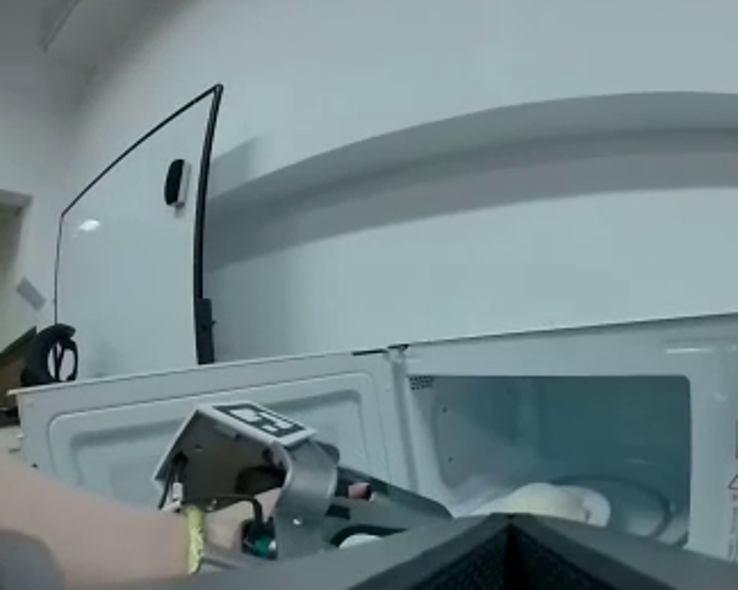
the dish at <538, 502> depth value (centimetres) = 25.1
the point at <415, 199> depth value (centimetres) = 85.2
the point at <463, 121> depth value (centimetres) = 68.3
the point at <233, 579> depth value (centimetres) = 6.4
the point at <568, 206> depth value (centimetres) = 64.2
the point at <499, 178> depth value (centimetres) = 73.3
